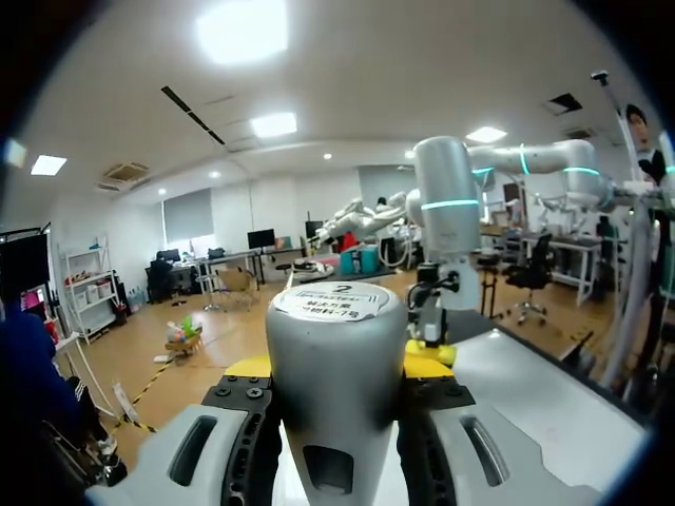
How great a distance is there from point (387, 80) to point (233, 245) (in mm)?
4384

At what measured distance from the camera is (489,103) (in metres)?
1.957

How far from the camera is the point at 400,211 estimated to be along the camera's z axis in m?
1.401

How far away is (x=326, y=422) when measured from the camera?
0.064m

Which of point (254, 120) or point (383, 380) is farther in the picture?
point (254, 120)

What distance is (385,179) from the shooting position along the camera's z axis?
4890 millimetres

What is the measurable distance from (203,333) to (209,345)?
1.368ft

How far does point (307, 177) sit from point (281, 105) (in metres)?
2.541

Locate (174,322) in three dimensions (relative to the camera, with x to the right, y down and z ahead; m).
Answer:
(-2.692, 0.975, 2.730)

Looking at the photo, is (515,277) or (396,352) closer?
(396,352)

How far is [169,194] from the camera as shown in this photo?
3936 mm

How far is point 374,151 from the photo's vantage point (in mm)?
4027

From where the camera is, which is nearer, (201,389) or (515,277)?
(201,389)

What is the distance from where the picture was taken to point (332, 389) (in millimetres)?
62

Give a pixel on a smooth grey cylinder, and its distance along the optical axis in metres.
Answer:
(335, 328), 0.063 metres

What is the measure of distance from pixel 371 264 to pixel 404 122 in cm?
276.8

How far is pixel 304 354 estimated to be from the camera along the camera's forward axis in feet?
0.206

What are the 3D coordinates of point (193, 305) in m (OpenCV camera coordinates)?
(-2.860, 0.844, 3.530)
